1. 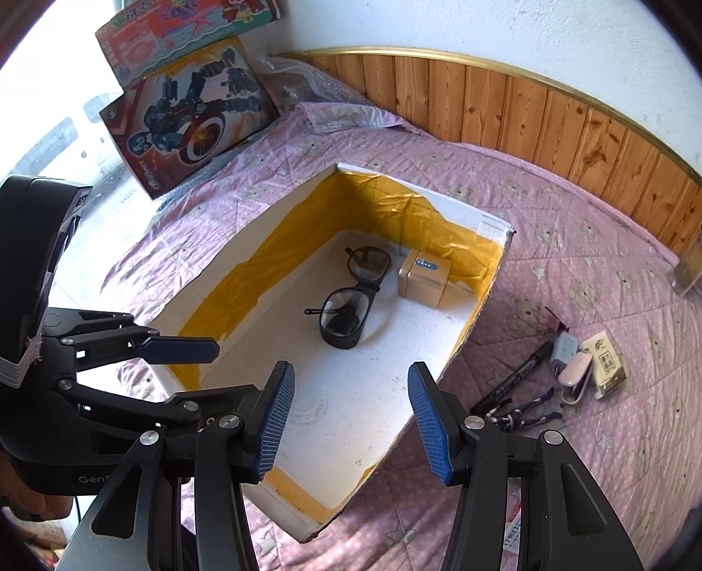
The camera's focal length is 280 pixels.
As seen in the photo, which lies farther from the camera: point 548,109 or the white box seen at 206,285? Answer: The farther one is point 548,109.
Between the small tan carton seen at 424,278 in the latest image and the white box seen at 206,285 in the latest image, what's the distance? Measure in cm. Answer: That's roughly 23cm.
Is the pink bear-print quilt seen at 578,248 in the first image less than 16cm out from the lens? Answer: nope
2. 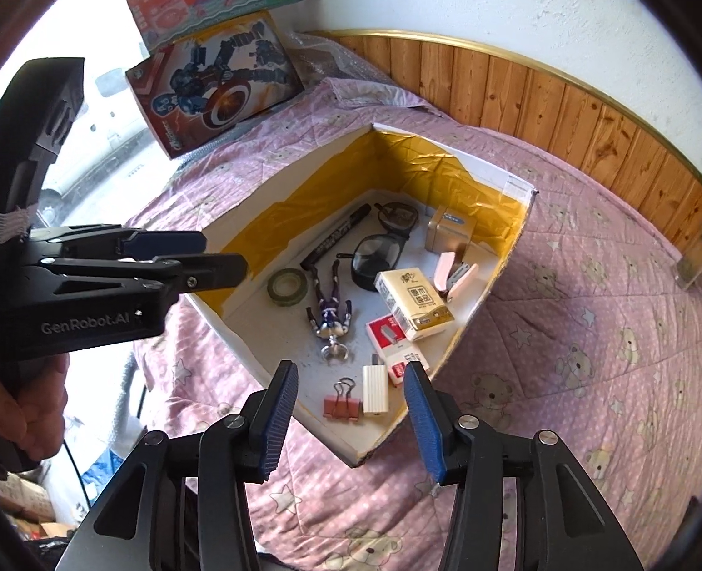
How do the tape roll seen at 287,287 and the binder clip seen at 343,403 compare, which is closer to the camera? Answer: The binder clip, it seems.
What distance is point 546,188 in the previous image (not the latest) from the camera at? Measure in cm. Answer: Maybe 46cm.
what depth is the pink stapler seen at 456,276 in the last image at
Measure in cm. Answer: That's 30cm.
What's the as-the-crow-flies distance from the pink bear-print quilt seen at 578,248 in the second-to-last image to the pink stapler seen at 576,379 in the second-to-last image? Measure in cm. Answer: Roughly 27cm in a straight line.
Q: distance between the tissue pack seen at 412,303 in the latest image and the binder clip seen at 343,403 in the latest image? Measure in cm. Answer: Looks like 12cm.
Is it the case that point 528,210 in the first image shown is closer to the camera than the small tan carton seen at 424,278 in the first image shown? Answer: nope
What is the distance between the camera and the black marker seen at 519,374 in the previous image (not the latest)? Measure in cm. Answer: Estimated at 25cm.
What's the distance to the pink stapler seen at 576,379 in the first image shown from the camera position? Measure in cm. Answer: Around 21cm.
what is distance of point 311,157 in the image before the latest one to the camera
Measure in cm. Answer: Point 311,157 in the image before the latest one sits about 58cm away.
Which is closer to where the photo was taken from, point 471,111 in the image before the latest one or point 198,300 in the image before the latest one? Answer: Point 198,300 in the image before the latest one is nearer.
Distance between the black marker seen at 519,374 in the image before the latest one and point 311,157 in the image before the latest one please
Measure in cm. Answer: About 58cm.
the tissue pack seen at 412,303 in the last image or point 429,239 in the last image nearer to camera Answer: It's the tissue pack seen at 412,303 in the last image.
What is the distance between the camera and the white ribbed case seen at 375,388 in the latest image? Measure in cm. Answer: Somewhere near 24cm.
